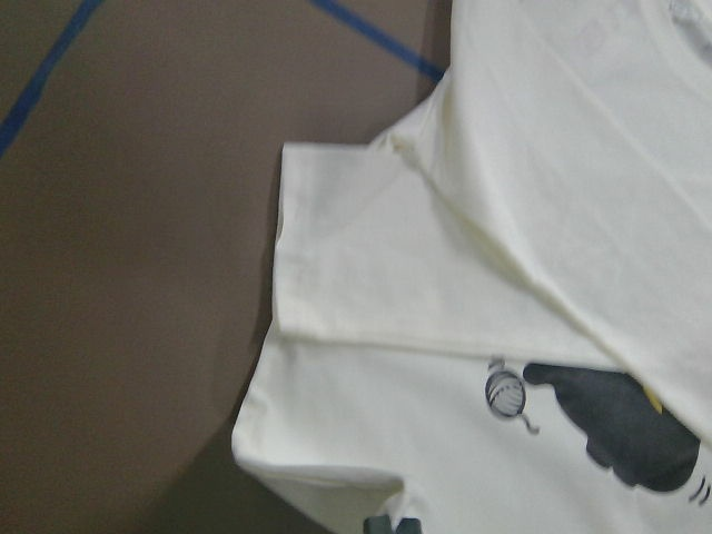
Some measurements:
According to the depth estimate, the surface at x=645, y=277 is 13.5 inches from the camera.
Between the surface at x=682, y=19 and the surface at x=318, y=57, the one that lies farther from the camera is the surface at x=682, y=19.
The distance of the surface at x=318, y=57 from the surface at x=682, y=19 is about 10.9 inches.
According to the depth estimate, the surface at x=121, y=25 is 11.4 inches from the camera.
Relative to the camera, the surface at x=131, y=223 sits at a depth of 11.2 inches.
